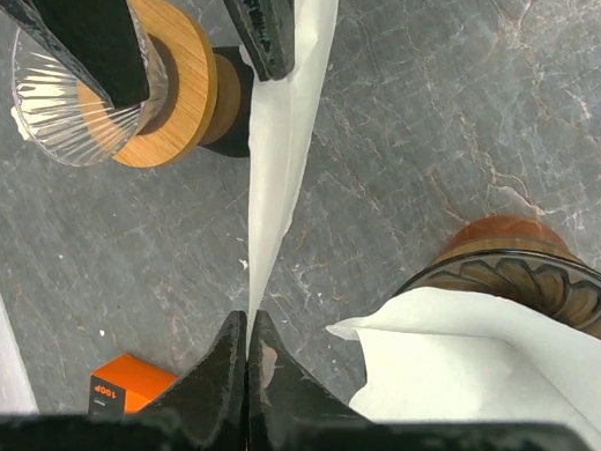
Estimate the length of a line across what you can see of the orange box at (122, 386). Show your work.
Actual size ~ 7.7 cm
Endpoints: (89, 406), (156, 367)
Size in the image = sqrt((156 - 89)**2 + (406 - 367)**2) = 78 px
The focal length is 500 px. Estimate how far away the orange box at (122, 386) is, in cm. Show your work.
Distance from the camera = focal length * actual size / size in the image = 500 * 7.7 / 78 = 49.4 cm
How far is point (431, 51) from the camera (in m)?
0.360
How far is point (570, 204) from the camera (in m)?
0.340
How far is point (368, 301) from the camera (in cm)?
41.6
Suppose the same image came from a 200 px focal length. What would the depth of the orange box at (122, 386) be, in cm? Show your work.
Distance from the camera = focal length * actual size / size in the image = 200 * 7.7 / 78 = 19.7 cm
